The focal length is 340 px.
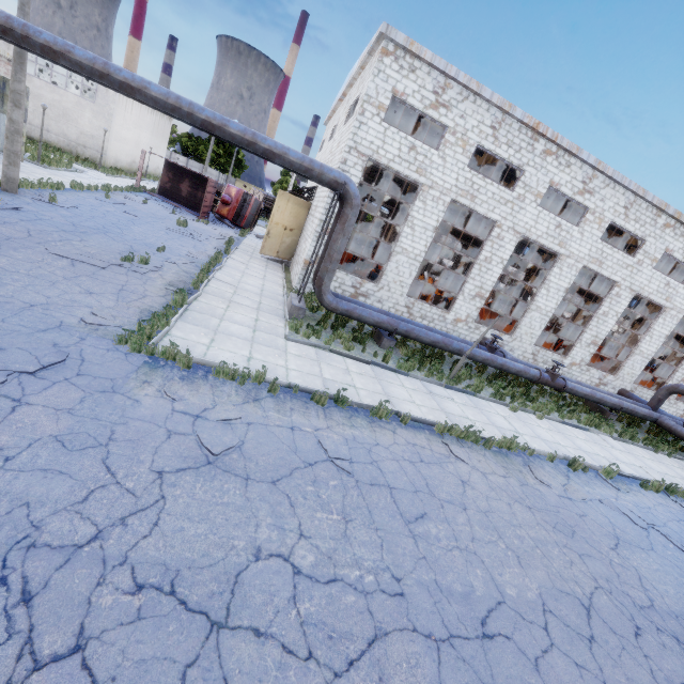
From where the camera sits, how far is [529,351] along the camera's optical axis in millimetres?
20812

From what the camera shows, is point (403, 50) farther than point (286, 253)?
No

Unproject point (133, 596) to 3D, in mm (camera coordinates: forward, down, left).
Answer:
(3275, 2441, 2001)

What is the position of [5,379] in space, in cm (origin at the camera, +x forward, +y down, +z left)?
(495, 55, 487)

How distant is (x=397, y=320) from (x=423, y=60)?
10737 millimetres

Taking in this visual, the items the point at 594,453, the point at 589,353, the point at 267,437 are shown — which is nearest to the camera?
the point at 267,437

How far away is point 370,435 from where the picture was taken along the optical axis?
7.59 m

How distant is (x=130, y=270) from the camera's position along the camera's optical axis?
10992mm

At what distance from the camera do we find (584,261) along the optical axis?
19047 mm

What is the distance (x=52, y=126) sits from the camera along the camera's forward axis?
2945 cm

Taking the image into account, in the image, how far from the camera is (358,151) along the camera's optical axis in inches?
593

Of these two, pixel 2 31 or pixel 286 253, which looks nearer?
pixel 2 31

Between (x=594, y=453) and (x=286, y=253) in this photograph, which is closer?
(x=594, y=453)

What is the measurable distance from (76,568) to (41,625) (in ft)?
1.62

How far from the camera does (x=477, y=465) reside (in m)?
8.25

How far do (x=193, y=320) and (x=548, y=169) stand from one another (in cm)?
1782

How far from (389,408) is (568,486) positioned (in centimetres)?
516

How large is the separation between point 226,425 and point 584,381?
24388 millimetres

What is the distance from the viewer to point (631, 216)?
18469mm

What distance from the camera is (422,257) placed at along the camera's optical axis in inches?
685

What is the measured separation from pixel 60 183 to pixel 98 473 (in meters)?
19.6

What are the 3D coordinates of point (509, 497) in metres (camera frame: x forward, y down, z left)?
(7.50, 3.41, -3.67)

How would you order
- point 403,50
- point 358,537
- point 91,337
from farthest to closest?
point 403,50 > point 91,337 > point 358,537
